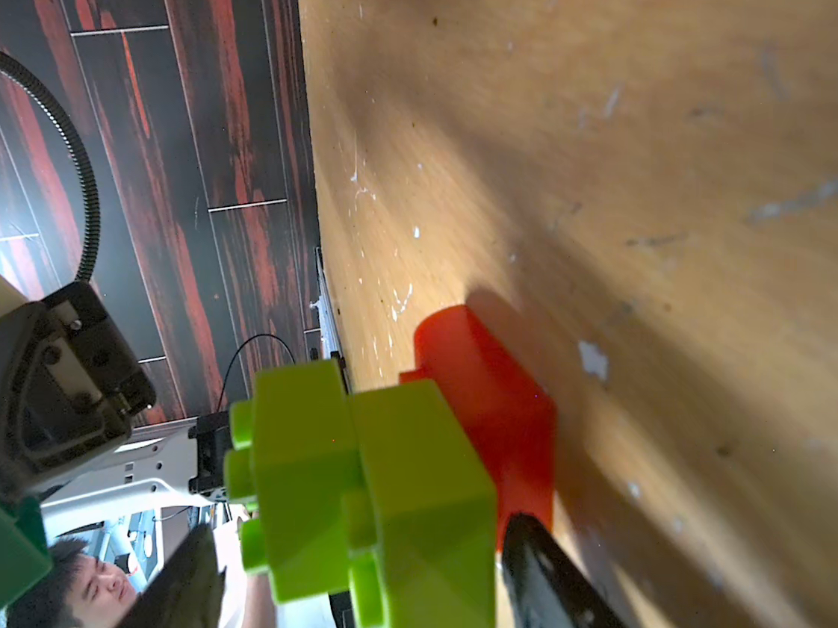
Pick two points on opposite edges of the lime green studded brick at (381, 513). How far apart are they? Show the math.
Physical span ≈ 4.1 cm
Opposite edges: (258, 511), (496, 515)
Span in pixels = sqrt((496 - 258)^2 + (515 - 511)^2) = 238 px
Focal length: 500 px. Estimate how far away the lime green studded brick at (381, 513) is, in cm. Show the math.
Depth = focal length * physical span / span in pixels = 500 * 4.1 / 238 = 8.6 cm
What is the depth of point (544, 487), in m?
0.097
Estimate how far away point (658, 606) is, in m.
0.071
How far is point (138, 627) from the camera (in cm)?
7.0
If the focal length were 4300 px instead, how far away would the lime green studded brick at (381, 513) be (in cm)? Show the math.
Depth = focal length * physical span / span in pixels = 4300 * 4.1 / 238 = 74.1 cm
